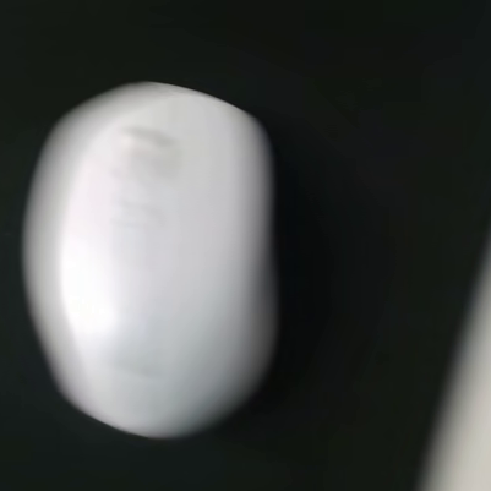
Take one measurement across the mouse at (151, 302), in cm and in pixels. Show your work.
True span ≈ 11.5 cm
Opposite edges: (143, 83), (156, 437)
Span in pixels = √((156 − 143)² + (437 − 83)²) = 354 px
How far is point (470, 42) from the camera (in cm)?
23.1
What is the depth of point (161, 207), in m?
0.22
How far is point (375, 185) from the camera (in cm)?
23.7
